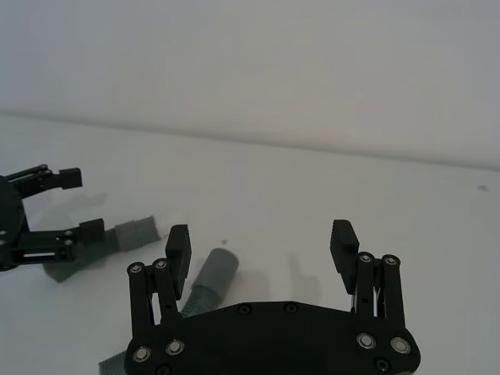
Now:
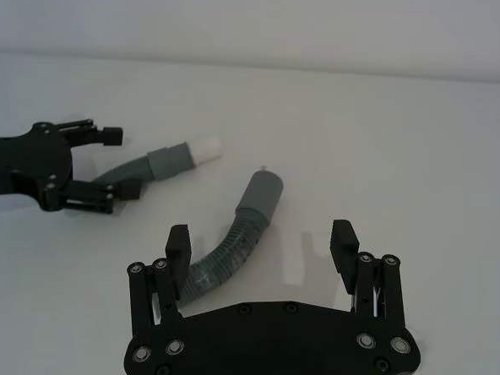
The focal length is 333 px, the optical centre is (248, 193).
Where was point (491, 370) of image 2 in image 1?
out of view
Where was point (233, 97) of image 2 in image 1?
[203, 171]
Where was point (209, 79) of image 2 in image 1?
[183, 152]
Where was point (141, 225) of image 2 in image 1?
[101, 296]
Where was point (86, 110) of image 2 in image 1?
hidden
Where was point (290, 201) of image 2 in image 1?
[244, 277]
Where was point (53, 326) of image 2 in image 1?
out of view
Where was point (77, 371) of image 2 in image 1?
out of view
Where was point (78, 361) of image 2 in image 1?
out of view
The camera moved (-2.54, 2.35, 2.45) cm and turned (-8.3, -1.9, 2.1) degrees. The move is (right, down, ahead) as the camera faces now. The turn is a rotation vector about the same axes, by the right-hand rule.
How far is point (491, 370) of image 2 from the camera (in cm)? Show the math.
Same point in image 1: out of view, so can't triangulate
Depth ≈ 17.9 cm
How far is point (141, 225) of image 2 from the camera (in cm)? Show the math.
Same point in image 1: (101, 296)
Lens distortion: small
Corrected for the turn = (101, 296) rotated by (8.3, 1.9, -2.1) degrees = (122, 249)
Parallax in y = 249 - 225 = 24 px
Pixels from centre = 249 - 193 = 56 px
Depth = (focal length · move down - pixels from centre · move ahead) / parallax = (333 · 2.35 - 56 · 2.45) / 24 = (782.55 - 137.2) / 24 = 645.35 / 24 = 26.9 cm
